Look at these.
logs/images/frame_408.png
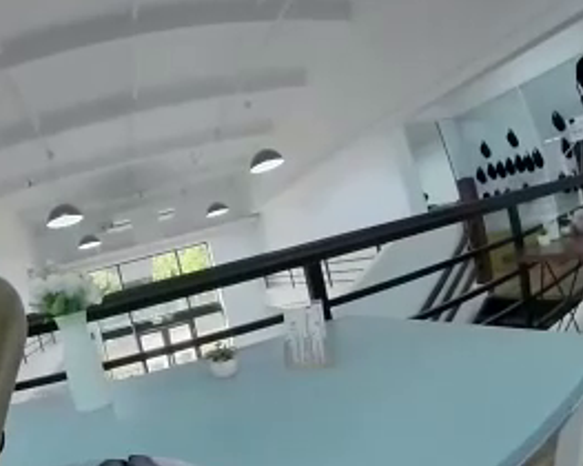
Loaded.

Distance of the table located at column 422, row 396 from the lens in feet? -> Looks like 1.7 feet.
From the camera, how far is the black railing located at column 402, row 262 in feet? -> The camera is 11.6 feet from the black railing located at column 402, row 262.
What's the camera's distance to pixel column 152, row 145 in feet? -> Looks like 17.2 feet.
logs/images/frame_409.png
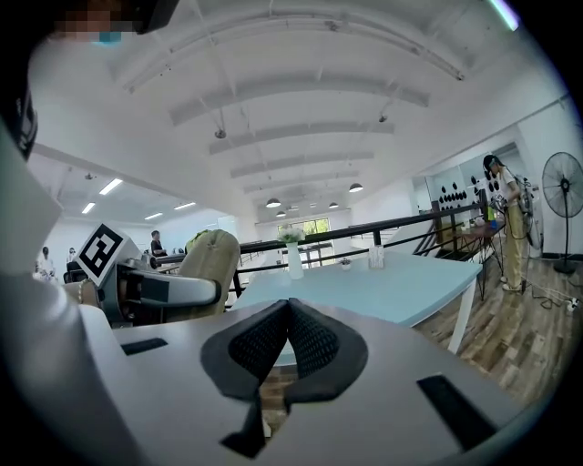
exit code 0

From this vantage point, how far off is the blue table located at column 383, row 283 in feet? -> It's 1.8 feet away.
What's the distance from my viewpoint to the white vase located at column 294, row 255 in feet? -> That's 2.8 feet.
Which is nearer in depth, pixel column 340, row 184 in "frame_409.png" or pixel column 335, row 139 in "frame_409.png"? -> Pixel column 335, row 139 in "frame_409.png" is closer to the camera.
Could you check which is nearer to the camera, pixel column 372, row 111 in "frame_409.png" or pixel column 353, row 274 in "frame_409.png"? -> Pixel column 353, row 274 in "frame_409.png" sits closer.
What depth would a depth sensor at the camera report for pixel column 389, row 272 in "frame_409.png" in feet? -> Roughly 2.1 feet from the viewpoint.
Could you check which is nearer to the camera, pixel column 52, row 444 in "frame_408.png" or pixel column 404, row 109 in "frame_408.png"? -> Pixel column 52, row 444 in "frame_408.png" is nearer.
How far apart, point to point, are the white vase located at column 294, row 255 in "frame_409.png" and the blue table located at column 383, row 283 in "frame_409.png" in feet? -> Close to 1.7 feet.
